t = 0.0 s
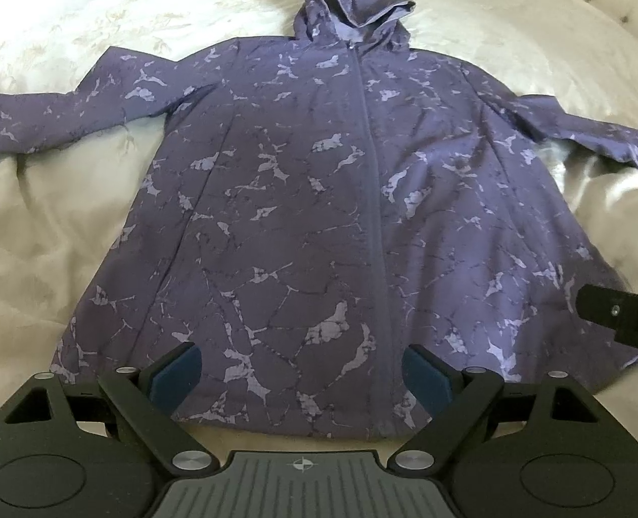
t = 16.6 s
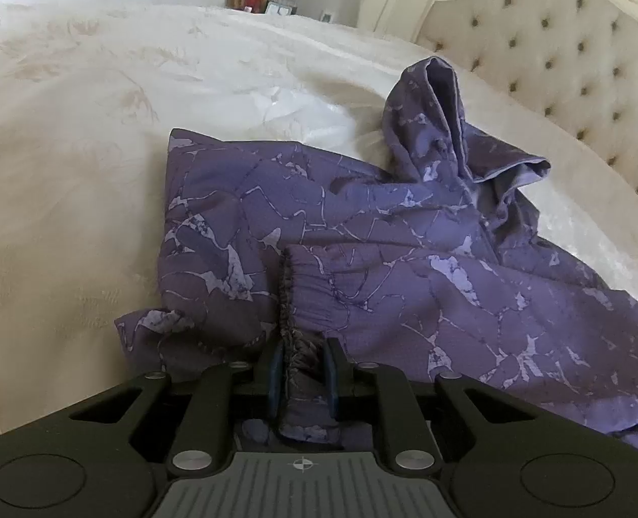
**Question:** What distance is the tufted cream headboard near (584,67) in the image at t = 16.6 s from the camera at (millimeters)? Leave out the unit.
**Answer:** 939

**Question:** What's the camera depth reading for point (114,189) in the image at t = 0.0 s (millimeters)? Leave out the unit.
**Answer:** 321

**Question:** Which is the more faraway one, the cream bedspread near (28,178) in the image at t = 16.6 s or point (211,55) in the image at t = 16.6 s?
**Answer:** point (211,55) in the image at t = 16.6 s

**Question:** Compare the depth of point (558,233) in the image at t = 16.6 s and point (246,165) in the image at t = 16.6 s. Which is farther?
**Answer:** point (558,233) in the image at t = 16.6 s

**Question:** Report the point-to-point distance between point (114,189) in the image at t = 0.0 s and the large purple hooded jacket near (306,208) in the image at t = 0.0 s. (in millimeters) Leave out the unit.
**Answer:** 186

